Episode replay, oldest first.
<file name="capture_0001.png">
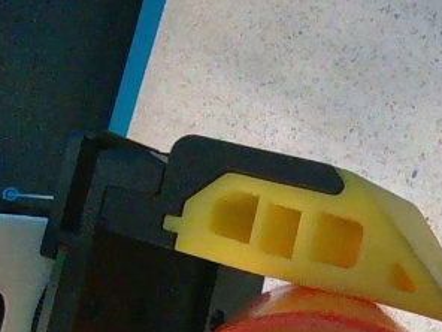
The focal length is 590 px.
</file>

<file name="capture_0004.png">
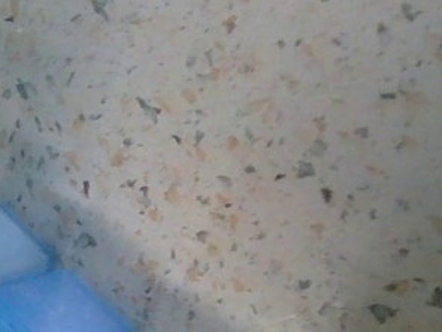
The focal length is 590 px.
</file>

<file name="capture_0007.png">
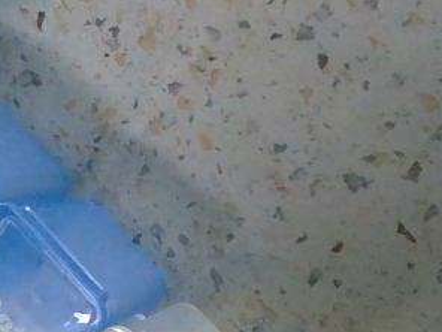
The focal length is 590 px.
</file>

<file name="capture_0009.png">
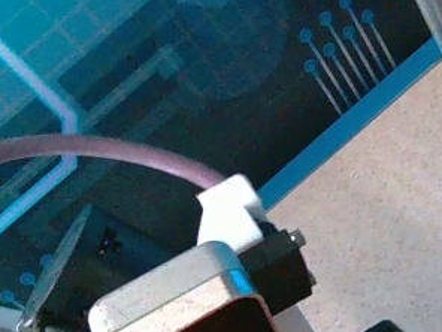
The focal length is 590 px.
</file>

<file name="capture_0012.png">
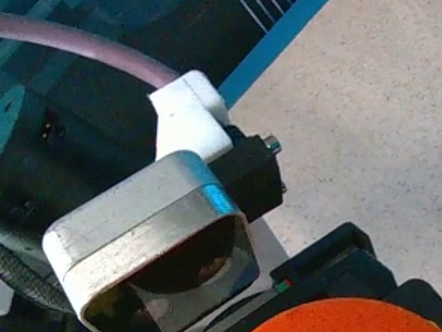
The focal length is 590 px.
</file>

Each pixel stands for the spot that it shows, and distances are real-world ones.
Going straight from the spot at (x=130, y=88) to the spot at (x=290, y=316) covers 74.1 centimetres.
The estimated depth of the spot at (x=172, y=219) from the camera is 12.9 centimetres.
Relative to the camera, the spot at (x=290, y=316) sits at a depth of 9.7 centimetres.
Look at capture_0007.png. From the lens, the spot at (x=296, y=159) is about 10.2 centimetres away.
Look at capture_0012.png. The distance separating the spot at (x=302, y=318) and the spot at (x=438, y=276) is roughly 40.4 centimetres.
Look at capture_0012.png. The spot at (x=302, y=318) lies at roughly 9.6 centimetres from the camera.
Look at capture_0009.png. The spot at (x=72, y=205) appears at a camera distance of 80.0 centimetres.
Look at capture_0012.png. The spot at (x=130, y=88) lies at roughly 81.6 centimetres from the camera.
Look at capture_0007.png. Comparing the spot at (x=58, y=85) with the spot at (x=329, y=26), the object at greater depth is the spot at (x=58, y=85).
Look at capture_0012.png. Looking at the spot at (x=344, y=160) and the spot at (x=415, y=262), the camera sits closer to the spot at (x=415, y=262).
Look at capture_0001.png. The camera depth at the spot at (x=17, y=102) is 70.1 centimetres.
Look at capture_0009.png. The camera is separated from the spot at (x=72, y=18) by 72.6 centimetres.
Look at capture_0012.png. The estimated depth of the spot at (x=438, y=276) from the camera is 45.9 centimetres.
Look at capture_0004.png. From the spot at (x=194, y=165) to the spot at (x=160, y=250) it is 2.0 centimetres.
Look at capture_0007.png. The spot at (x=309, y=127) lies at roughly 10.1 centimetres from the camera.
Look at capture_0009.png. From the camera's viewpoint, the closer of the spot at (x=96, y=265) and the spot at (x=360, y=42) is the spot at (x=96, y=265).
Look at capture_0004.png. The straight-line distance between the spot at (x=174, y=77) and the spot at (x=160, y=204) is 2.5 centimetres.
